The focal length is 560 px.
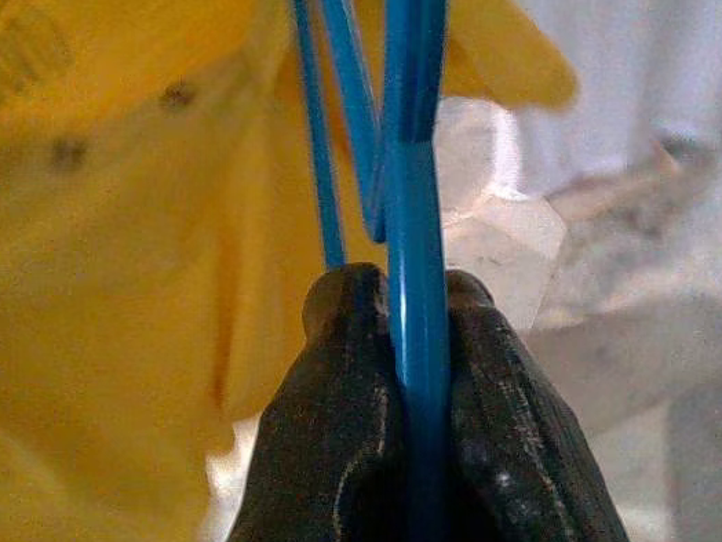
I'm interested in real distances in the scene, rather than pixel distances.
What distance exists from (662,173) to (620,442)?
16.95 inches

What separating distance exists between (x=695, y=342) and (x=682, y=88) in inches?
18.02

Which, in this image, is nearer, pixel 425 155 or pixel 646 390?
pixel 425 155

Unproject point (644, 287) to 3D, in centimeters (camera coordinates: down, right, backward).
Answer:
(2.4, 40.7, -80.1)

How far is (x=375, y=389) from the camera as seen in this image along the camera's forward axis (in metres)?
0.063

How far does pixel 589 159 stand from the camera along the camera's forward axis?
3.023 feet

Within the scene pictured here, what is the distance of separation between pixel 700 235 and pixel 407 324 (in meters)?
0.898

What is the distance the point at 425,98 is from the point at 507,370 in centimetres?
3.4

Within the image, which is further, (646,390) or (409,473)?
(646,390)

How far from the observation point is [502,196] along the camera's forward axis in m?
0.939

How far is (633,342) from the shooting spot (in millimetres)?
769

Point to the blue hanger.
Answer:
[416,191]

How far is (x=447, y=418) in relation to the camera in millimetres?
65

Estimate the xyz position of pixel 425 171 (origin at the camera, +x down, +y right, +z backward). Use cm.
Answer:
(-1.2, 0.8, -7.0)

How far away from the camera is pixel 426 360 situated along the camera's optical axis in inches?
2.62

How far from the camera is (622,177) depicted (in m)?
0.890

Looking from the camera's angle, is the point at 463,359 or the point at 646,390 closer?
the point at 463,359

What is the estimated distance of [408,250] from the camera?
0.068 meters
